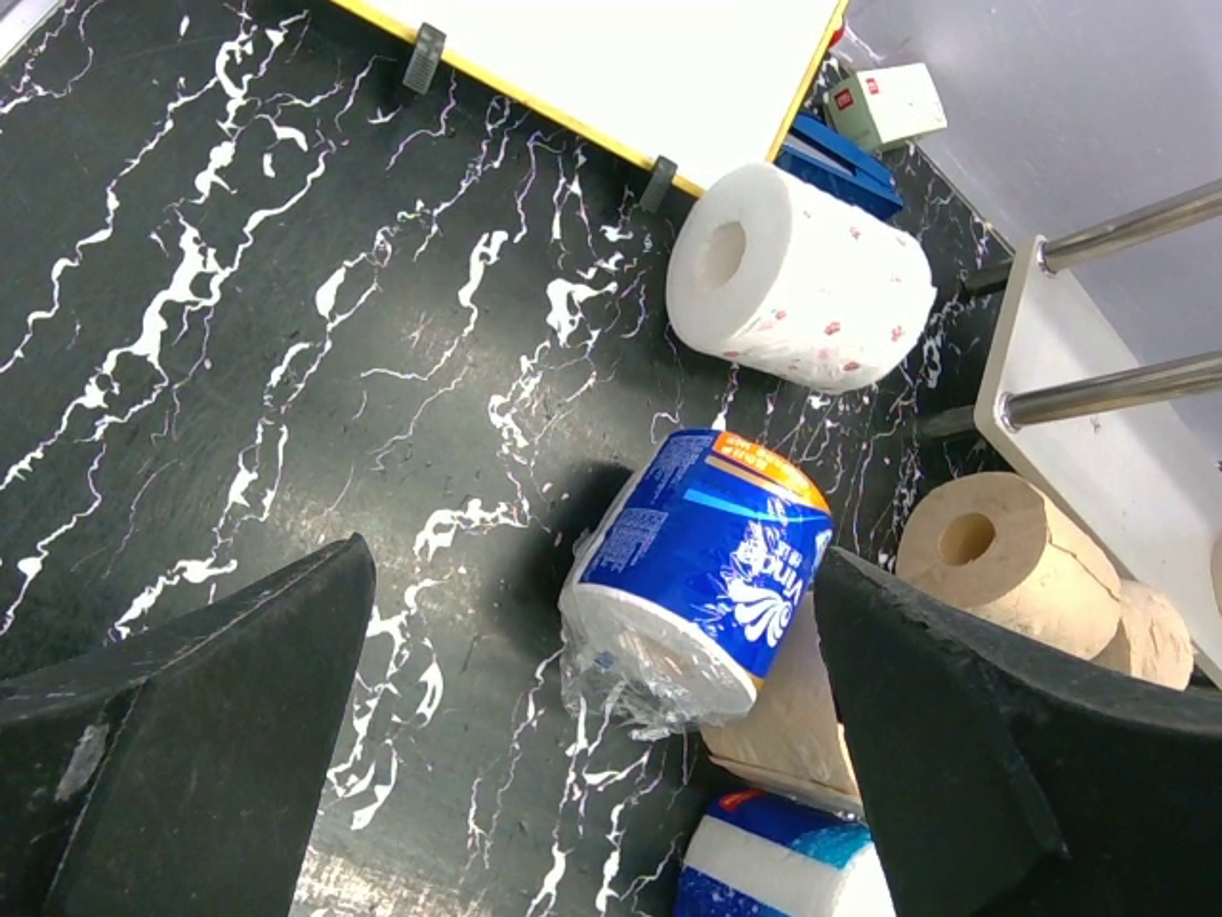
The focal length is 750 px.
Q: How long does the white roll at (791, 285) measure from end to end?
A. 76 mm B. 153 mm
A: B.
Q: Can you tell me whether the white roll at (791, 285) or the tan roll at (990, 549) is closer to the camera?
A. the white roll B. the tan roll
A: A.
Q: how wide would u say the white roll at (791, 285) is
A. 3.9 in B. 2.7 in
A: A.
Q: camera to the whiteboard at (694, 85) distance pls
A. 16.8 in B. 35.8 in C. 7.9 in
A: A.
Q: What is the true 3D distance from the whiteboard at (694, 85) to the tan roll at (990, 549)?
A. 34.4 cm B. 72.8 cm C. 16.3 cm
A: A.
